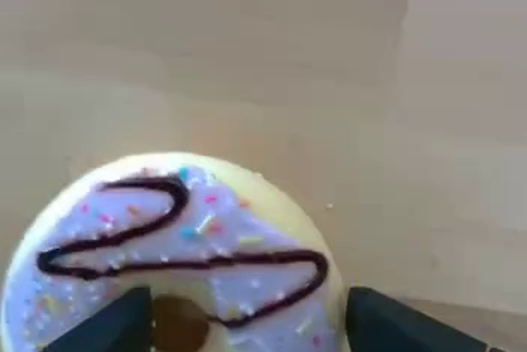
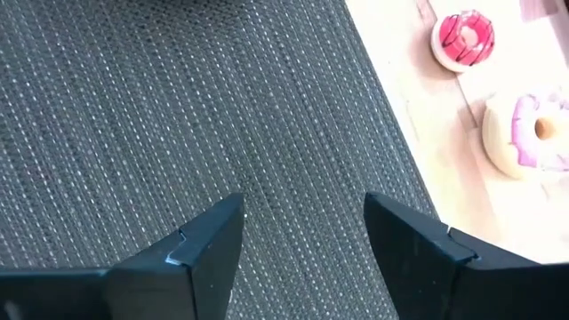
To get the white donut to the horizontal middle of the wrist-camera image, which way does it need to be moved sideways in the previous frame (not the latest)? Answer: Right
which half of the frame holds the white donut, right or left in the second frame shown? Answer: Right
